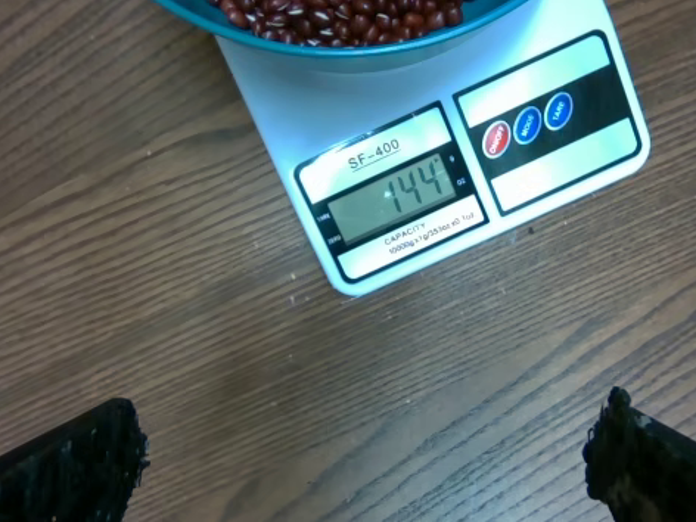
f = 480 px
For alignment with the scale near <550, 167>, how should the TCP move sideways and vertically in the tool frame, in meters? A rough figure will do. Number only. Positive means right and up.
[+0.08, +0.02]

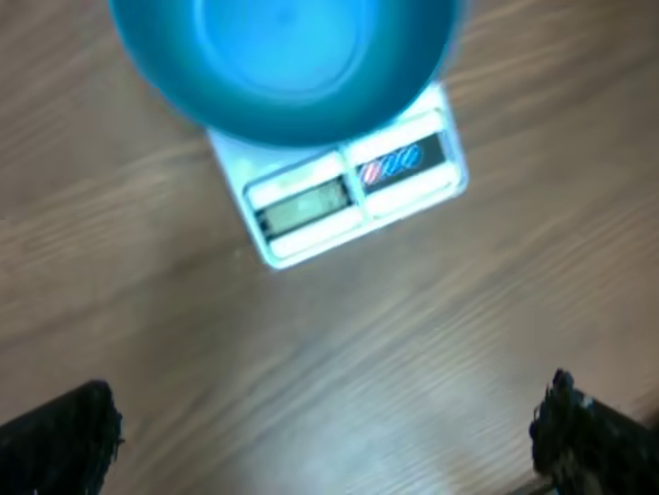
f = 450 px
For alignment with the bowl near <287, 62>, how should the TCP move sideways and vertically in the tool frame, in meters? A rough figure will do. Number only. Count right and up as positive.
[-0.03, +0.05]

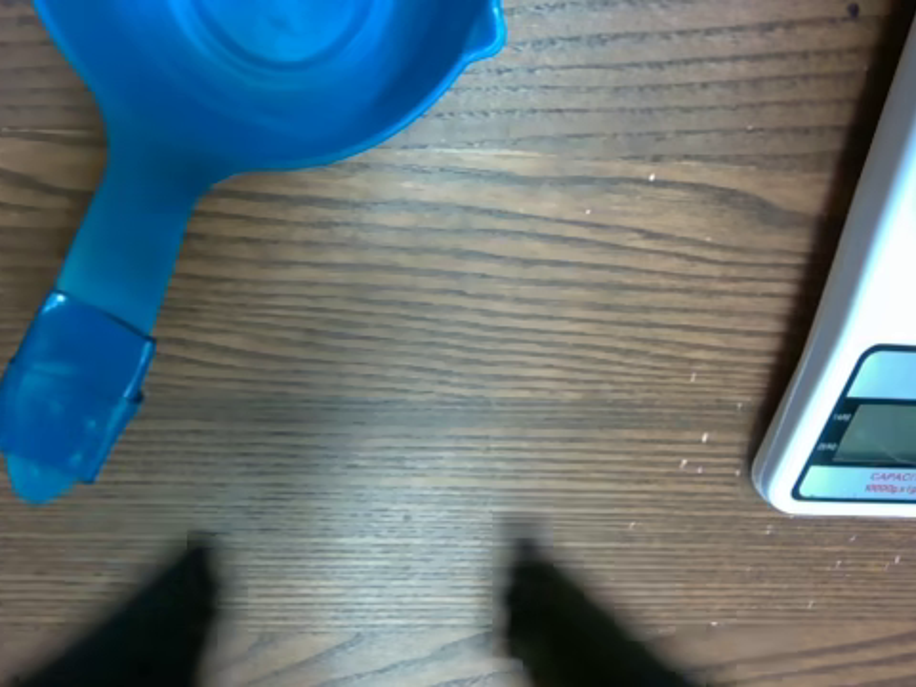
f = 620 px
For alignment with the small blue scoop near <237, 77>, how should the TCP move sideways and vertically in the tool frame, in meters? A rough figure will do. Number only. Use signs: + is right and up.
[-0.03, +0.06]

